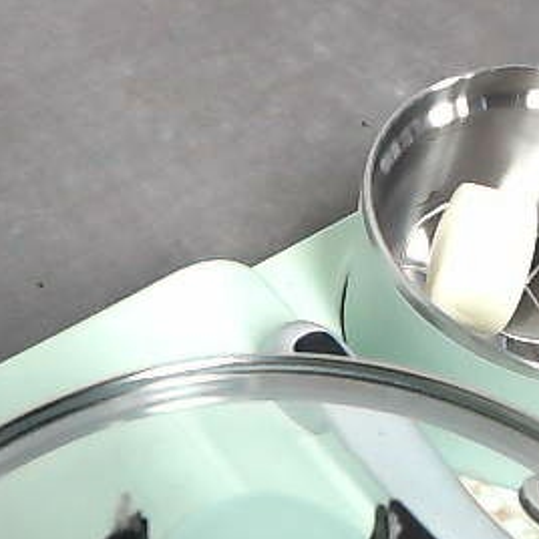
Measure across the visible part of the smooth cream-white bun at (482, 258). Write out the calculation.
Actual size ~ 3.9 cm
Edge pixels: (431, 250), (530, 267)
Size in the image = sqrt((530 - 431)**2 + (267 - 250)**2) = 100 px
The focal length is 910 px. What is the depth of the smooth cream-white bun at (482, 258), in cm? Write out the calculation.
Distance from the camera = focal length * actual size / size in the image = 910 * 3.9 / 100 = 35.5 cm
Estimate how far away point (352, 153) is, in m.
0.56
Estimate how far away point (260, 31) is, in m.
0.61
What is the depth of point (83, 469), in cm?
33.5
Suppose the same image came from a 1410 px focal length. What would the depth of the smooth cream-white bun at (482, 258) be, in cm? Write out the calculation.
Distance from the camera = focal length * actual size / size in the image = 1410 * 3.9 / 100 = 55.0 cm
